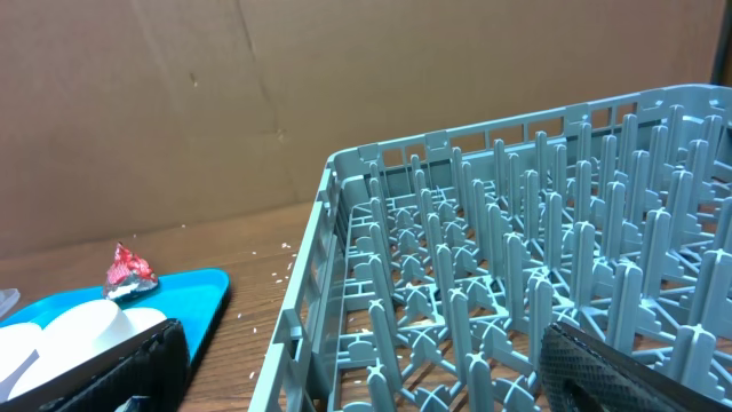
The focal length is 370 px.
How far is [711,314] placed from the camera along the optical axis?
249 millimetres

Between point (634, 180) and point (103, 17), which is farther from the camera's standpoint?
point (103, 17)

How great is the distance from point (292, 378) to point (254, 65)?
465 mm

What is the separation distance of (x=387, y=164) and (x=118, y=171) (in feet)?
1.498

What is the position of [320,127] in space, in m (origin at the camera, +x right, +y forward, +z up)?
(-0.066, 0.587, 0.122)

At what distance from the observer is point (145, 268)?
48.7 cm

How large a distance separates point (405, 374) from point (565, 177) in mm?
316

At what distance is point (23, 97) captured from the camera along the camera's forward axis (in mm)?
568

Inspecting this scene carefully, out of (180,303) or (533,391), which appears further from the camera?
(180,303)

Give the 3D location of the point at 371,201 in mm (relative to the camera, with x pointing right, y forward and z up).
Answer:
(11, 478, 3)

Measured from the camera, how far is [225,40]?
1.735 feet

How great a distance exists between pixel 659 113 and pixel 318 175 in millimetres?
479

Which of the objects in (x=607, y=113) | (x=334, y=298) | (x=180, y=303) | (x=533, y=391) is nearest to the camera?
(x=533, y=391)

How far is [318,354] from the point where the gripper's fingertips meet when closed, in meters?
0.185

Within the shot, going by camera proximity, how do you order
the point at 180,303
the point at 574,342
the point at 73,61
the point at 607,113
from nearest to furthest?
the point at 574,342, the point at 180,303, the point at 607,113, the point at 73,61

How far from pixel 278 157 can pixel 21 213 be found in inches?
19.24

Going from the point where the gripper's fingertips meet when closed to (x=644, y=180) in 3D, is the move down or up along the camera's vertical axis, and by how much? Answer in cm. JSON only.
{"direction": "up", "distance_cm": 6.0}

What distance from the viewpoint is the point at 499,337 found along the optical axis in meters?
0.281

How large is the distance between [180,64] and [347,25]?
25.3 cm

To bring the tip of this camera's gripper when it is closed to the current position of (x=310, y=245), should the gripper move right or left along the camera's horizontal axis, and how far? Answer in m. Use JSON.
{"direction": "left", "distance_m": 0.043}

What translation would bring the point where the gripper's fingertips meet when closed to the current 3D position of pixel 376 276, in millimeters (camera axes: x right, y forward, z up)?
(12, 202, -22)

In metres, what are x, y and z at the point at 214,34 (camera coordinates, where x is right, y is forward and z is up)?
(-0.211, 0.526, 0.242)

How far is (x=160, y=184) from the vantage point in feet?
2.081

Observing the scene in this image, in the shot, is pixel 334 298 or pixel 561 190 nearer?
pixel 334 298

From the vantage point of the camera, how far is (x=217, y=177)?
62.7cm

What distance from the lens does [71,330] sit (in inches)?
11.53

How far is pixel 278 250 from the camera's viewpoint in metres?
0.517
